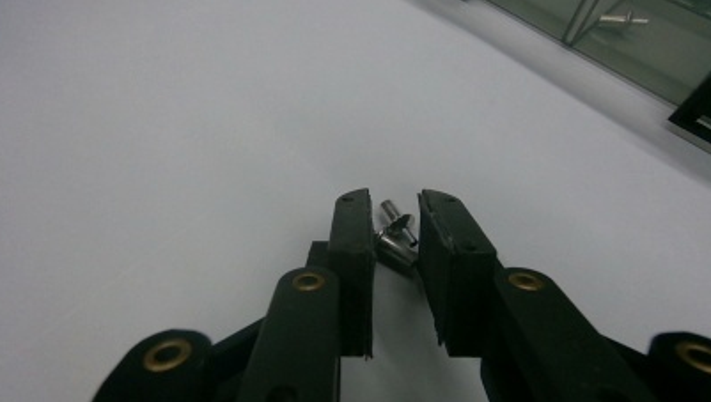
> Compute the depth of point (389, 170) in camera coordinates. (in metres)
0.128 m
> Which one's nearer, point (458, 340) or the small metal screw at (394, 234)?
point (458, 340)
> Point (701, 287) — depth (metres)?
0.107 m
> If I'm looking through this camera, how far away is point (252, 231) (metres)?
0.119 m
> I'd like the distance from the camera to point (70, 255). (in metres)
0.116 m
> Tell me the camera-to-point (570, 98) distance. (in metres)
0.141 m
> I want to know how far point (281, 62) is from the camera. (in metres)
0.153 m
